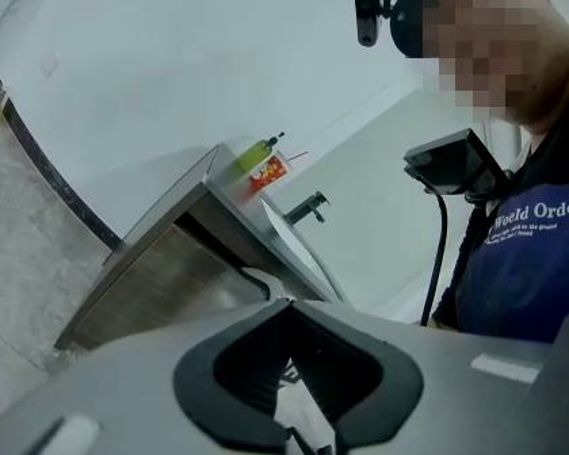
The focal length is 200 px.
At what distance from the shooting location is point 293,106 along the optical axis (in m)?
0.720

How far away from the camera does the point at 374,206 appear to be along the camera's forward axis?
1180mm

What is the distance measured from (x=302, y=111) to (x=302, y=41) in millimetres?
288

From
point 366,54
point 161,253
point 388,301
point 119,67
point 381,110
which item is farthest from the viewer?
point 388,301

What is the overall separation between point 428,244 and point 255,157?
5.404 ft

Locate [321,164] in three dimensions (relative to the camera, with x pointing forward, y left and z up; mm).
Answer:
(968, -186, 312)

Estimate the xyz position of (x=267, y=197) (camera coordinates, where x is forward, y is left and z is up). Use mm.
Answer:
(790, 67, 119)

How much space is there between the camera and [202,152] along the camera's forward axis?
2.394 feet

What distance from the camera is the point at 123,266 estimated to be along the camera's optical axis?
1.016ft

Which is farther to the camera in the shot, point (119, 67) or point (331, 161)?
point (331, 161)

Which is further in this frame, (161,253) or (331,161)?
(331,161)

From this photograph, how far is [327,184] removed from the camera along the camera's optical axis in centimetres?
103.1

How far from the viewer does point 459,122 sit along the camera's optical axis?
3.434 feet

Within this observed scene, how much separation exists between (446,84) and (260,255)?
5.002 feet

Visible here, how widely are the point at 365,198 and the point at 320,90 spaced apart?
66.4cm

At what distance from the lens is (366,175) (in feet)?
3.481

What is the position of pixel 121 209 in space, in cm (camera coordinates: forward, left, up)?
(75.1, 70.8, 6.1)

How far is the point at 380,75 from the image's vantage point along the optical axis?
715mm

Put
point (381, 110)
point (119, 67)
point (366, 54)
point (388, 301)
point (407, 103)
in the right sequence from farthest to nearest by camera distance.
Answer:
point (388, 301), point (407, 103), point (381, 110), point (366, 54), point (119, 67)

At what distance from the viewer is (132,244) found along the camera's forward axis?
31.5 cm

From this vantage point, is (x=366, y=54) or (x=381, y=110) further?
(x=381, y=110)

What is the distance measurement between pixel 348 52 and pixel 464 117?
1.099 meters

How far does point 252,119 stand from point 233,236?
57.6 centimetres
